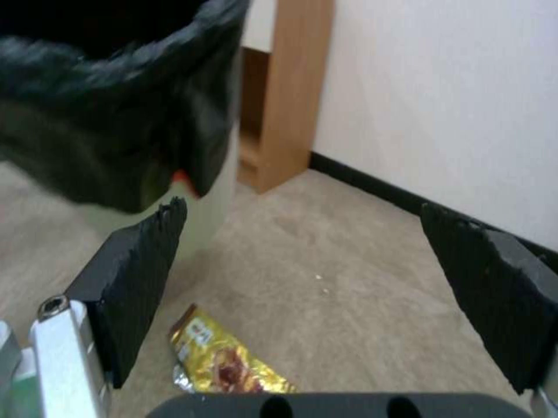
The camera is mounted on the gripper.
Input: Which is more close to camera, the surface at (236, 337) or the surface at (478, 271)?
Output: the surface at (478, 271)
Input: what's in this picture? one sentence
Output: A gripper's two dark fingers are over a beige floor with a shiny gold wrapper on it, next to a pale bin with a black liner, a wooden furniture panel and a white wall.
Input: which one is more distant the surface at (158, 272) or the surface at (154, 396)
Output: the surface at (154, 396)
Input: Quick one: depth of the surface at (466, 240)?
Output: 9.7 cm
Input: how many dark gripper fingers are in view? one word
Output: Two
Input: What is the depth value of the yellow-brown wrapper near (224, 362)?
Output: 36.0 cm
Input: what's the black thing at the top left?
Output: a black plastic bin liner
